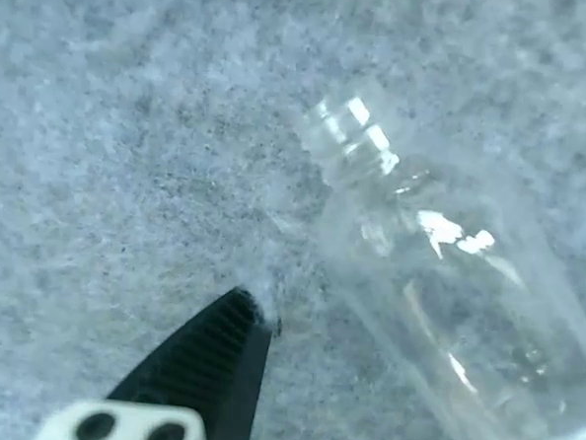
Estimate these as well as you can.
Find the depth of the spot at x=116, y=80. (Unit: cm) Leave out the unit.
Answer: 10.7
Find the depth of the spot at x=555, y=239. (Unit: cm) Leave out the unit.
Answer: 11.7
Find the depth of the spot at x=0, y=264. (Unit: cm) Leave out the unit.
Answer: 13.3
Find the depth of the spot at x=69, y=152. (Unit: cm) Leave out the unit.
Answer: 11.6
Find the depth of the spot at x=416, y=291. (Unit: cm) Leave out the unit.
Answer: 12.0
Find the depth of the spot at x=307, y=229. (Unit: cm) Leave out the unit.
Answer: 12.1
